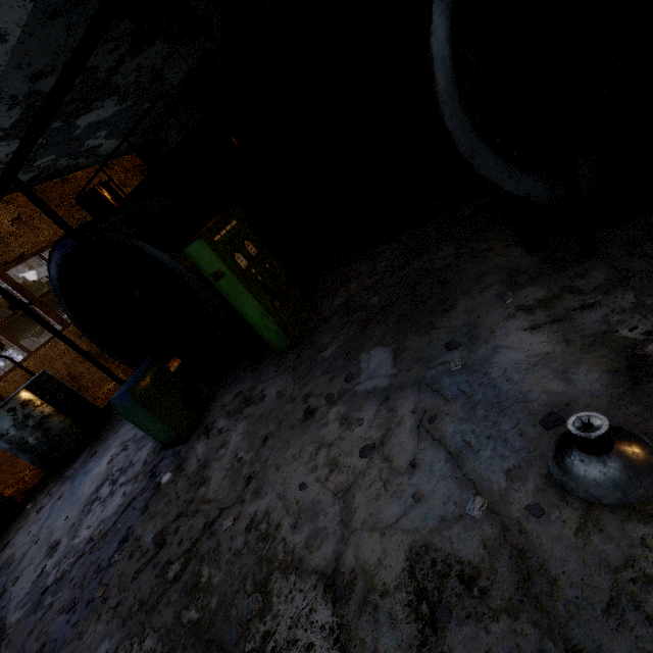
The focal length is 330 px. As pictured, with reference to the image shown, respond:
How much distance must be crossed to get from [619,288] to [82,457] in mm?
11290

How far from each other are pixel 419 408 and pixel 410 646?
5.89 ft

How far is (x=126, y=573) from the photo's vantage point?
4.11 m

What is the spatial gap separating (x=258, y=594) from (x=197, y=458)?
2739 mm

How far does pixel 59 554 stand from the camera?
545cm

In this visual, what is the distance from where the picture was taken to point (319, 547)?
2865mm

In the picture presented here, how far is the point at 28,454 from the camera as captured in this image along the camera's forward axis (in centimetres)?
834

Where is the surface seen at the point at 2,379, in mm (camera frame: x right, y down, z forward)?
(-9341, 1515, 9414)

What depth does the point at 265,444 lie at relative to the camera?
4.40 m

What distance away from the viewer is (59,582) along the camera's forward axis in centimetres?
485

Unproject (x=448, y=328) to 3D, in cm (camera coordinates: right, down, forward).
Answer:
(149, 2, 399)

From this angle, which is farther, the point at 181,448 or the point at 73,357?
the point at 73,357

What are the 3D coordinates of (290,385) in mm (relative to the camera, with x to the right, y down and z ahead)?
(-572, 927, 5156)

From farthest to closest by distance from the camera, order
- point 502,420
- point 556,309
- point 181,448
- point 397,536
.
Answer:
point 181,448 → point 556,309 → point 502,420 → point 397,536

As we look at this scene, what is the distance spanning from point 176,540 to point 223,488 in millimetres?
783

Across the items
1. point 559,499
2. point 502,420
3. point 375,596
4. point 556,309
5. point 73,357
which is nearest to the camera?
point 559,499

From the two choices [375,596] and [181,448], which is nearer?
[375,596]

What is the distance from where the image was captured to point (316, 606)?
2521mm

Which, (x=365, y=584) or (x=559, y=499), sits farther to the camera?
(x=365, y=584)

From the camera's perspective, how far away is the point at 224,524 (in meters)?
3.69

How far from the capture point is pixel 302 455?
3.83m

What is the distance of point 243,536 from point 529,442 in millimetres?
2935

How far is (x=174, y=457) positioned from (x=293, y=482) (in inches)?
120
